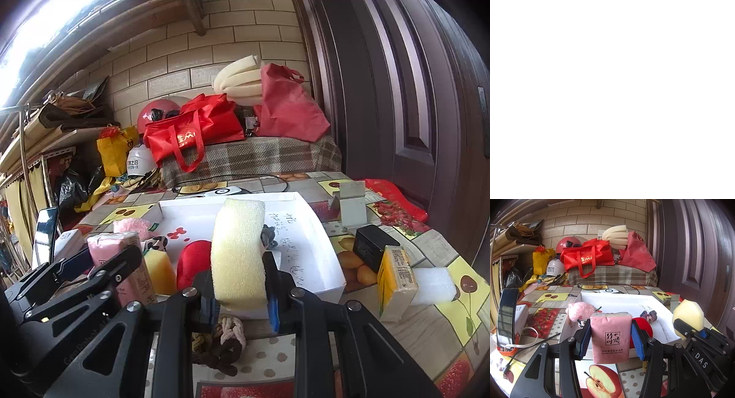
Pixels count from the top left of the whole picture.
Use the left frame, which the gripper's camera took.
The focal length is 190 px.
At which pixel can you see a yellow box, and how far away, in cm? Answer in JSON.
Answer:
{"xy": [395, 275], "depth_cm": 12.4}

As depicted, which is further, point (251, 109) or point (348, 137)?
point (251, 109)

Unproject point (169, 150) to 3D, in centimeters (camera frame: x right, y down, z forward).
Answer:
(-28.1, -21.9, 66.4)

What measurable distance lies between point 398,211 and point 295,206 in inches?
9.23

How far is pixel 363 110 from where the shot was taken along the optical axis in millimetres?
579

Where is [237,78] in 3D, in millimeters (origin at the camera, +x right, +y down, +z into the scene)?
(-24, -529, 640)

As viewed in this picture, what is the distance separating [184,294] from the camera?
2.98 inches

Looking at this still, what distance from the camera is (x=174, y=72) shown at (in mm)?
830

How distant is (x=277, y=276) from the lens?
89mm

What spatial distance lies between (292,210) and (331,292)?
0.774 feet

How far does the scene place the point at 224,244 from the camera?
0.289 ft

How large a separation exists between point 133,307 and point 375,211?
1.367 feet

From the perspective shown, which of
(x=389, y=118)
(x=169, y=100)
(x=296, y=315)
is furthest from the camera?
(x=169, y=100)

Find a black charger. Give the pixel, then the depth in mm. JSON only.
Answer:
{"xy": [372, 246], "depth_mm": 198}

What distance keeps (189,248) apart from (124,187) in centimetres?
80.3

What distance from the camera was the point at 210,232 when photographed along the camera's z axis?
32.6 centimetres

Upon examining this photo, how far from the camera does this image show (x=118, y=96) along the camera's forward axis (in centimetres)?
85.0

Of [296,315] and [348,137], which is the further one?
[348,137]

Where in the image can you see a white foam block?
[435,285]

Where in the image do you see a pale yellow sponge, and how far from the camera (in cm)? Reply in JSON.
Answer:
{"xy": [239, 251], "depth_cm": 8.6}

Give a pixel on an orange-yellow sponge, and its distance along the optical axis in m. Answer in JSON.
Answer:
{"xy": [159, 271], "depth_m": 0.171}

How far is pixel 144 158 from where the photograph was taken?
78.8 centimetres
